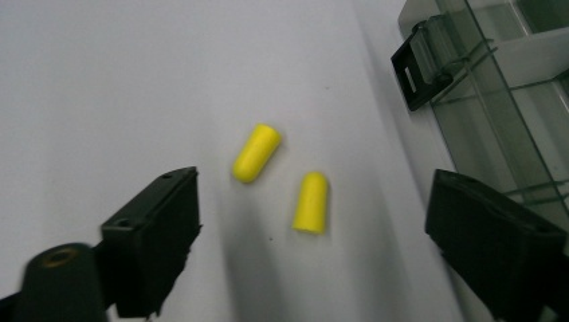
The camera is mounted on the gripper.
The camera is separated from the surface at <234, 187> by 0.124 m.
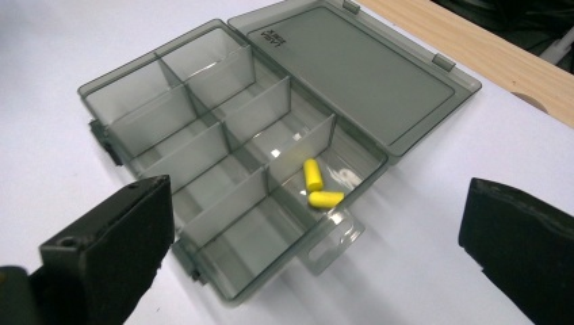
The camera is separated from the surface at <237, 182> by 0.224 m.
